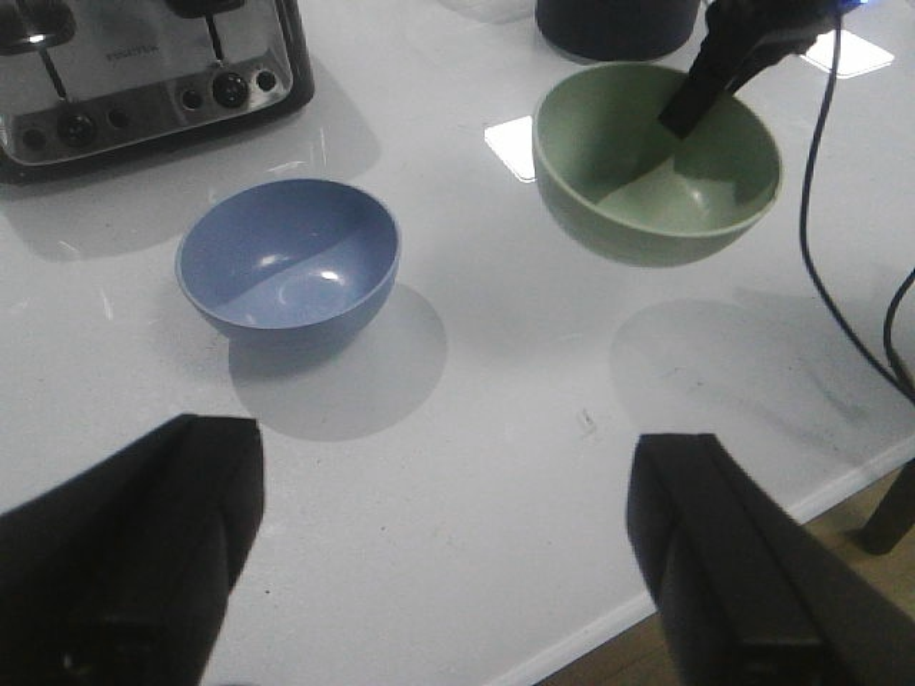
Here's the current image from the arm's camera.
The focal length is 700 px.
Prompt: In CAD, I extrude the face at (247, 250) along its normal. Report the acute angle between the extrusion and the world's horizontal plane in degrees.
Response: roughly 30°

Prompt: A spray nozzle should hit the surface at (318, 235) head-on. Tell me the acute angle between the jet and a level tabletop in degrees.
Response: roughly 35°

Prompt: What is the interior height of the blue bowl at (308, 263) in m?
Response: roughly 0.054 metres

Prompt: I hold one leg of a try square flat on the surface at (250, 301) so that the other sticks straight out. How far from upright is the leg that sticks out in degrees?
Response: roughly 18°

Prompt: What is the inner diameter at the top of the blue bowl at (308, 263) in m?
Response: roughly 0.129 metres

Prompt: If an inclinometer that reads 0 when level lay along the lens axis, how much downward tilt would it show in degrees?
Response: roughly 51°

